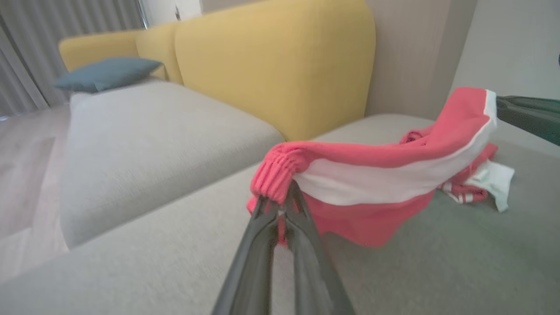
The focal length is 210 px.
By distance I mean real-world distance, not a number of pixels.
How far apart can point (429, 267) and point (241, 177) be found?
0.956 feet

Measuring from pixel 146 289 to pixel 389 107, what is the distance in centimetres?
80.2

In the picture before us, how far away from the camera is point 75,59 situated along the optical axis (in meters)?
1.892

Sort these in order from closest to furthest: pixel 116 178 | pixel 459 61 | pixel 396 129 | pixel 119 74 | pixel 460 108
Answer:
pixel 460 108 → pixel 116 178 → pixel 396 129 → pixel 459 61 → pixel 119 74

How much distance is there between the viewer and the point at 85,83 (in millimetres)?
1148

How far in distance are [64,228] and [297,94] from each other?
23.76 inches

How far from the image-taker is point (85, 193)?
41.3 centimetres

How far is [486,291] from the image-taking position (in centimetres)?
19.2

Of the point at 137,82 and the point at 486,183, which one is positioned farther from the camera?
the point at 137,82

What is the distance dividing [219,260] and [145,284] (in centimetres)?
7.6

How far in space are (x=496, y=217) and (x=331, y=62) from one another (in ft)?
1.542

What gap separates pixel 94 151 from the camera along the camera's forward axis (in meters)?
0.526

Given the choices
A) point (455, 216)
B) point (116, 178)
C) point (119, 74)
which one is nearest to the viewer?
point (455, 216)

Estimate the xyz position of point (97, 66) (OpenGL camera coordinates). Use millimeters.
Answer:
(-1131, 627, -1278)

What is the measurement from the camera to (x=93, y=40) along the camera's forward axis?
1.910 metres

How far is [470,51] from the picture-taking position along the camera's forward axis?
61.7 cm

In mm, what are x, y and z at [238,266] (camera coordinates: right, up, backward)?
(-12, -28, -60)

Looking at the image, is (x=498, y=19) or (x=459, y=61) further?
(x=459, y=61)

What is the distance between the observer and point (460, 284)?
198mm

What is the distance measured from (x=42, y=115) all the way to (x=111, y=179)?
285.1 cm

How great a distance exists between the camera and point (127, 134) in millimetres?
581

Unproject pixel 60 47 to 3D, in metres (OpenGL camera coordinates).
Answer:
(-2.005, 1.093, -1.824)
